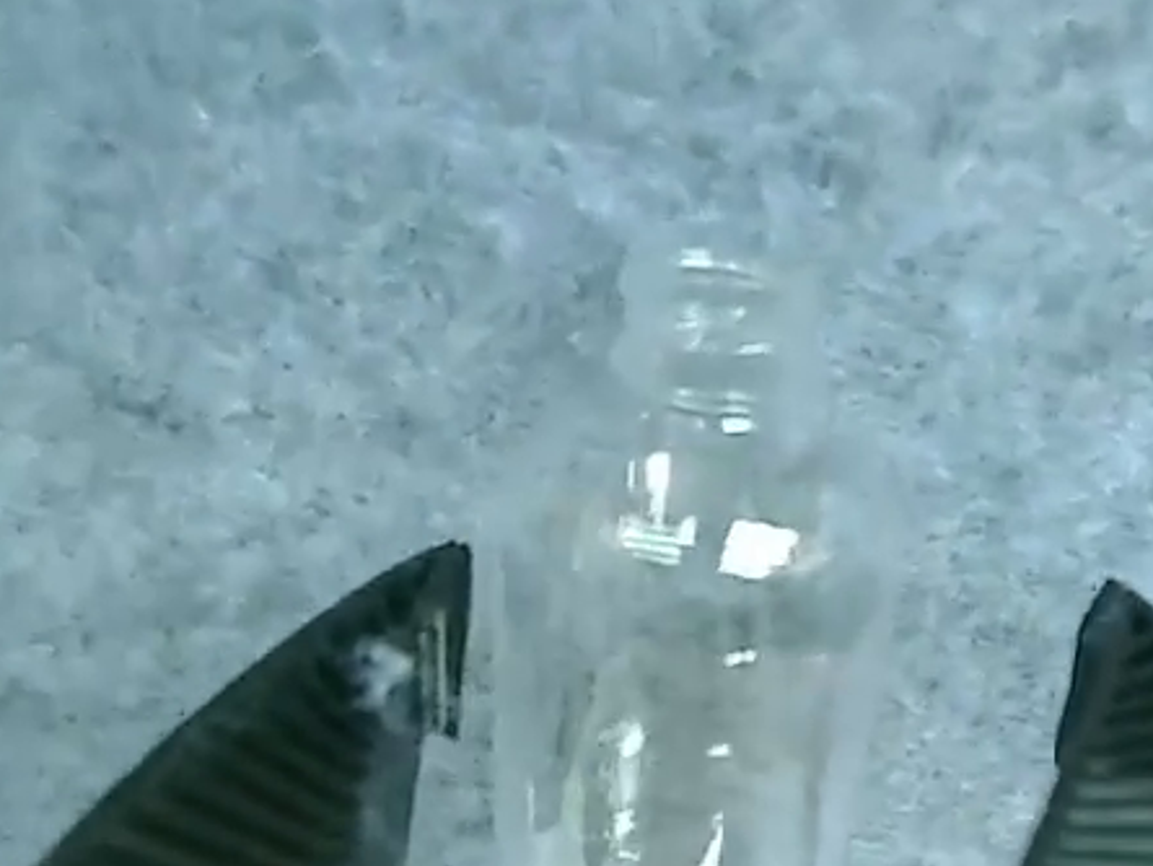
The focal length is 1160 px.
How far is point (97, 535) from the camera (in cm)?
14.9
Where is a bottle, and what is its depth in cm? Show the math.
Location: (693, 636)
Endpoints: (496, 608), (889, 611)
Apparent span = √((889 - 496)² + (611 - 608)²) = 393 px
True span ≈ 4.9 cm
Depth = focal length · true span / apparent span = 1160 · 4.9 / 393 = 14.5 cm
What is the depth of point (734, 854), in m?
0.153
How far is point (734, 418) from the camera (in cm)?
13.6
